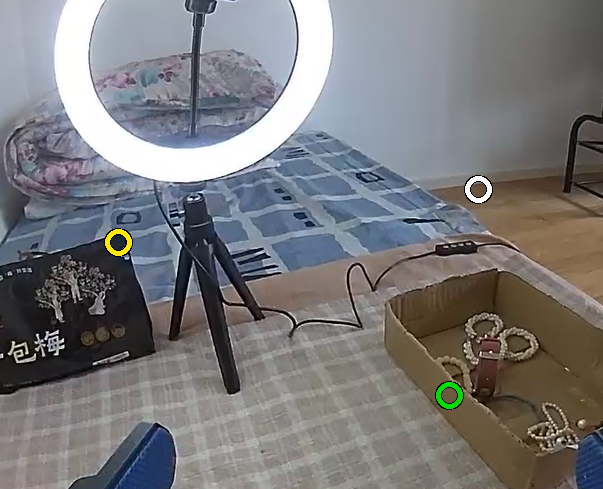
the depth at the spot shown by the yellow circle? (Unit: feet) 1.7 feet.
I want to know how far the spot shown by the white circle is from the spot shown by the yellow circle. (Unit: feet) 5.8 feet.
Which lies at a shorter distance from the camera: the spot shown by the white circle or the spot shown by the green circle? The spot shown by the green circle.
